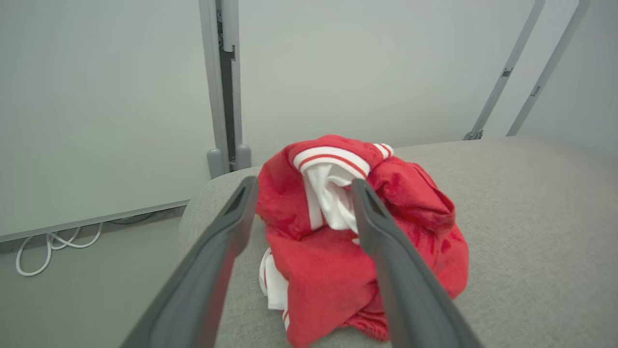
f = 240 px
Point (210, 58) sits 52.4 centimeters from the camera.
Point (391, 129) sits 86.3 centimeters from the camera.
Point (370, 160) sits 18.1 centimeters from the camera.
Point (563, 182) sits 42.3 centimeters from the camera.
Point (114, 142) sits 53.5 centimeters from the camera.
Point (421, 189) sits 17.8 centimeters from the camera.
